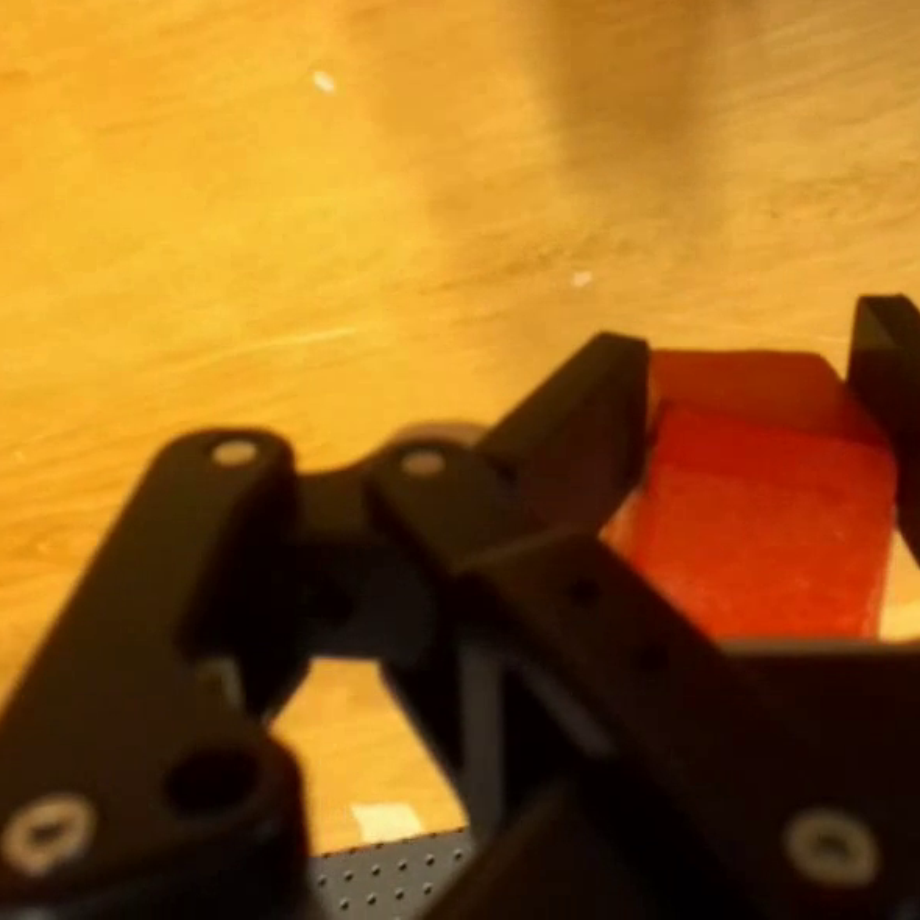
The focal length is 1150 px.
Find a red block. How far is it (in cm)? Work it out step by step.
Pixel: (772, 532)
Opposite edges: (636, 492), (895, 500)
Size in the image = sqrt((895 - 636)^2 + (500 - 492)^2) = 259 px
Actual size ≈ 3.2 cm
Distance = focal length * actual size / size in the image = 1150 * 3.2 / 259 = 14.2 cm
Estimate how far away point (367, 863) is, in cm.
38.5
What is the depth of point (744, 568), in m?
0.142
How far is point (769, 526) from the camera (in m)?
0.142
